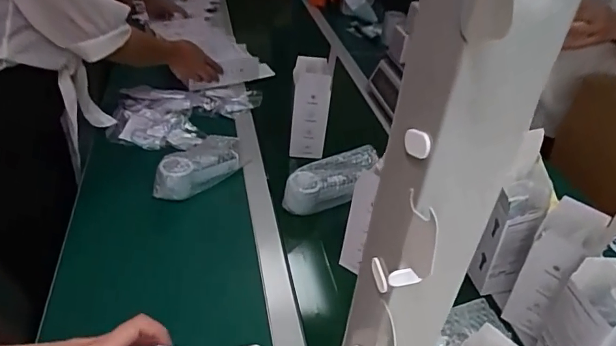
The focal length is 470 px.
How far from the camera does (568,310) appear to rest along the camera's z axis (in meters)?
0.546

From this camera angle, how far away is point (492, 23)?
147 millimetres

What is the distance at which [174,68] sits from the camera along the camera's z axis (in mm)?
1135

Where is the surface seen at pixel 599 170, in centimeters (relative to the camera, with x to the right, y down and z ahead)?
(81.8, -0.6, 130.7)

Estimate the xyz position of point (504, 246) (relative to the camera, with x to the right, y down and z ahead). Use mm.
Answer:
(275, 103, 652)

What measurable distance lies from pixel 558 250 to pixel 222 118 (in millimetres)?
733

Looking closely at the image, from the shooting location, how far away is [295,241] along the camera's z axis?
36.85 inches

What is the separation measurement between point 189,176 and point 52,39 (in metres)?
0.310

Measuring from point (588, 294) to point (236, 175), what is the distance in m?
0.602

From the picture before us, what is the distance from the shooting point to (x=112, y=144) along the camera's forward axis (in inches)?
37.05

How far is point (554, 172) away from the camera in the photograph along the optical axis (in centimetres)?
133.9

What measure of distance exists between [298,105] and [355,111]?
17.90 inches

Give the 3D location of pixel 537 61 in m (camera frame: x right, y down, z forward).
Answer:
(0.078, -0.038, 0.159)

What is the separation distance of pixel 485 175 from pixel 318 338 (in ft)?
3.068

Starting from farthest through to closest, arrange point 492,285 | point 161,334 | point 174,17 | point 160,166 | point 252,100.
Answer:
point 174,17 > point 252,100 > point 160,166 > point 492,285 > point 161,334

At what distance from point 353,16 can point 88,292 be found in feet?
4.170

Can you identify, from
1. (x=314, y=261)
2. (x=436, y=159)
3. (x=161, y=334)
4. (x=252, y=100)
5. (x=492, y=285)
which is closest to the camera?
(x=436, y=159)

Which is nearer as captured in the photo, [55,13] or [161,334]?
[161,334]

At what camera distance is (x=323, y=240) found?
36.68 inches

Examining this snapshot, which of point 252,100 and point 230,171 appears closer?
point 230,171

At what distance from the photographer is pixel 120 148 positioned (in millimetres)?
946

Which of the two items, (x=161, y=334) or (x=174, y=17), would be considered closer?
(x=161, y=334)

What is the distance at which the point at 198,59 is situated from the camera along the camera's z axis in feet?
3.640
